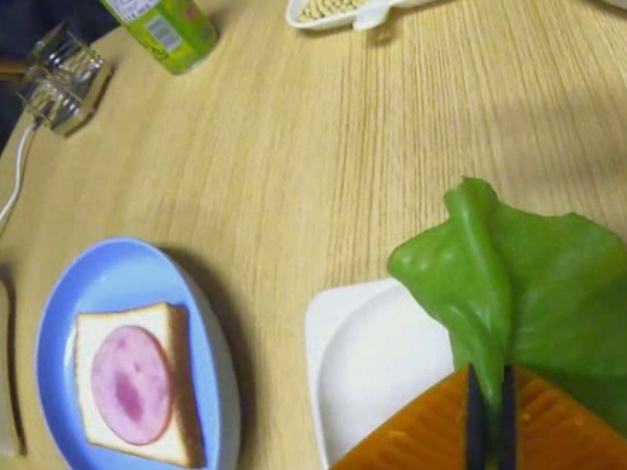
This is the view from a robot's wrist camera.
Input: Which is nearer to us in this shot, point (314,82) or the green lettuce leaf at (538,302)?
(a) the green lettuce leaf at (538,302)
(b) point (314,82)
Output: (a)
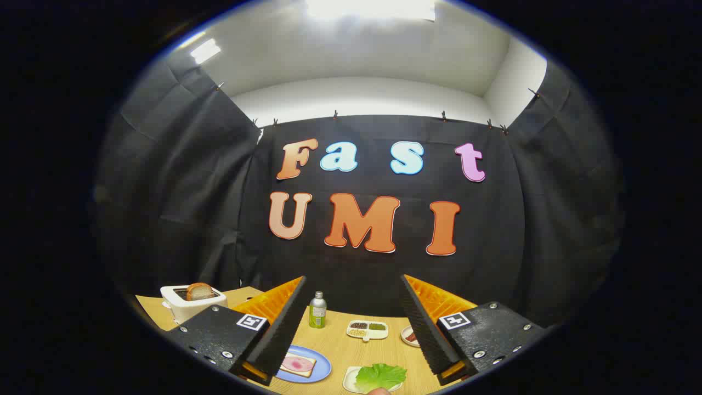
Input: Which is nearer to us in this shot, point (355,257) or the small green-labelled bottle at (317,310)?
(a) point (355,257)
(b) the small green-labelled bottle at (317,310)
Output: (b)
